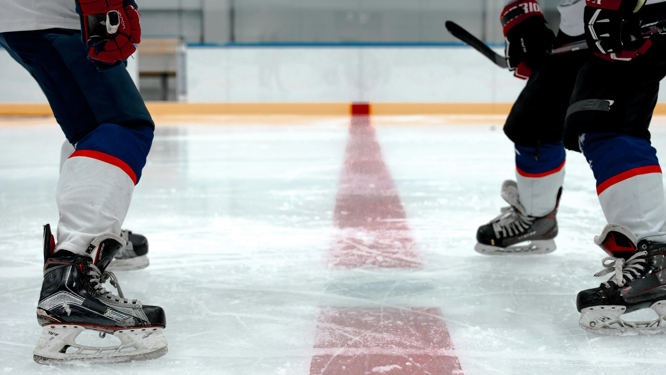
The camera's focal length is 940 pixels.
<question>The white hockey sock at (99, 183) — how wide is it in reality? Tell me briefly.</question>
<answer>Something like 0.6 feet.</answer>
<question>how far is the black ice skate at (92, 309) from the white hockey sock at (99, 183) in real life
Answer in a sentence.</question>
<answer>That's roughly 1.0 feet.</answer>
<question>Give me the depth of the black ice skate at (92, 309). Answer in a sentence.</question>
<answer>It's roughly 7.0 feet from the lens.</answer>
